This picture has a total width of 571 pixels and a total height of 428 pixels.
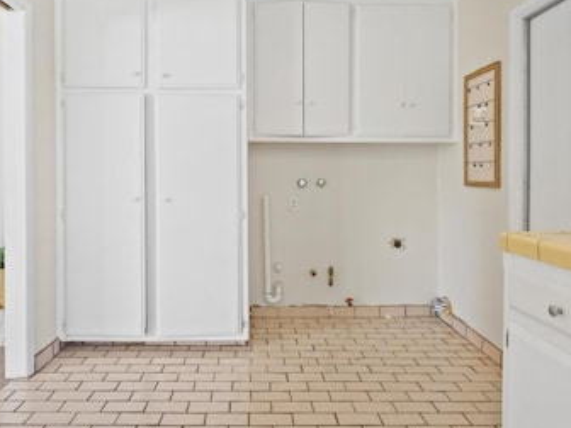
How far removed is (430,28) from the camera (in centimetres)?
398

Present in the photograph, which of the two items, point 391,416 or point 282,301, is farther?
point 282,301

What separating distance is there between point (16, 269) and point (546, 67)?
3.02m

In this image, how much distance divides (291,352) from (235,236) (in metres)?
0.79

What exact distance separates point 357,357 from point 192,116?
179 centimetres

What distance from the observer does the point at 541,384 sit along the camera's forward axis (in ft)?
5.51

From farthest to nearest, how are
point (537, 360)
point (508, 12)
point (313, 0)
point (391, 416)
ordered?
point (313, 0)
point (508, 12)
point (391, 416)
point (537, 360)

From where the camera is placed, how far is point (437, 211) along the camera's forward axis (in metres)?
4.41

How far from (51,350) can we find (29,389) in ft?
1.63

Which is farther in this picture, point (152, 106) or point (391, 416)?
point (152, 106)

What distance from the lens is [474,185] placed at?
12.1 feet

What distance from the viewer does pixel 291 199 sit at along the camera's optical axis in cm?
436

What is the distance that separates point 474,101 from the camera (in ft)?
12.1

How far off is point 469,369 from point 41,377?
2.37 metres

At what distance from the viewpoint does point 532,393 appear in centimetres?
173

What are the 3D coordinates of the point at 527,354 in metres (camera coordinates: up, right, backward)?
(-0.42, 0.74, -1.77)

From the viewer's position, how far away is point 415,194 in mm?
4405

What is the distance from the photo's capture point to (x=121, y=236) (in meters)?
3.51

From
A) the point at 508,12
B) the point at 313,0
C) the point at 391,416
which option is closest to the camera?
the point at 391,416

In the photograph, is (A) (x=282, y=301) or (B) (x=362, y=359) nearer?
(B) (x=362, y=359)

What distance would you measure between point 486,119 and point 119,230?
7.84 ft

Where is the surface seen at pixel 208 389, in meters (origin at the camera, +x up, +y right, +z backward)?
(-0.89, -0.40, -2.94)

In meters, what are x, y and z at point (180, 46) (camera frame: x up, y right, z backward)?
(1.06, -0.66, -3.45)
